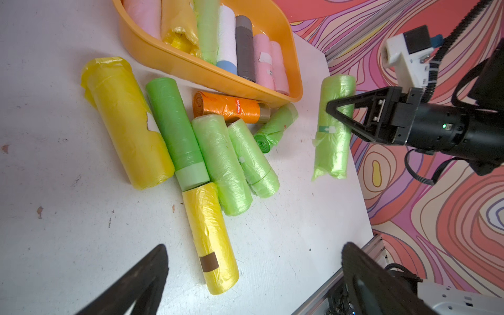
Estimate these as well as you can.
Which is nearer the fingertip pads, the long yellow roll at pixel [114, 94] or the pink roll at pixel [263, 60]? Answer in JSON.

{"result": "long yellow roll"}

